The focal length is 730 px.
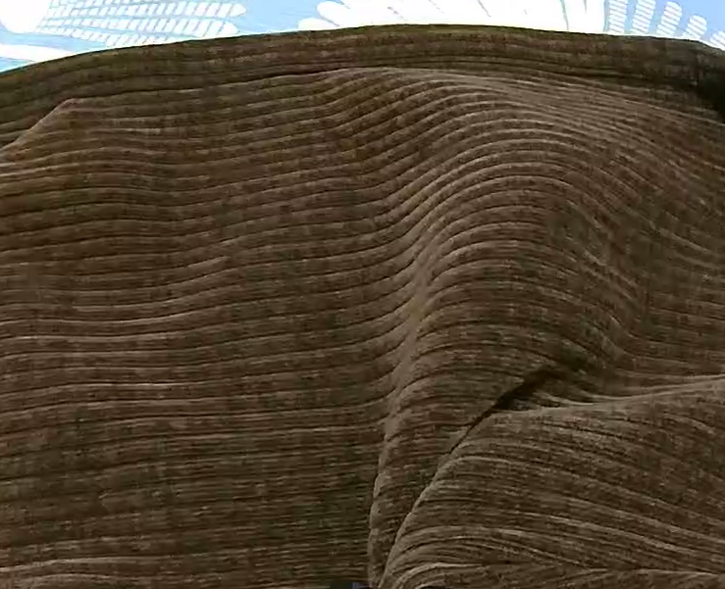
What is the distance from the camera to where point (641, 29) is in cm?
32.1

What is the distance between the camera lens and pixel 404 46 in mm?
240

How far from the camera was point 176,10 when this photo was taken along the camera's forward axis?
1.016 ft

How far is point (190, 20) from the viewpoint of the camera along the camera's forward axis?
0.305 meters

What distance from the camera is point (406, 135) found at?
21.7 cm
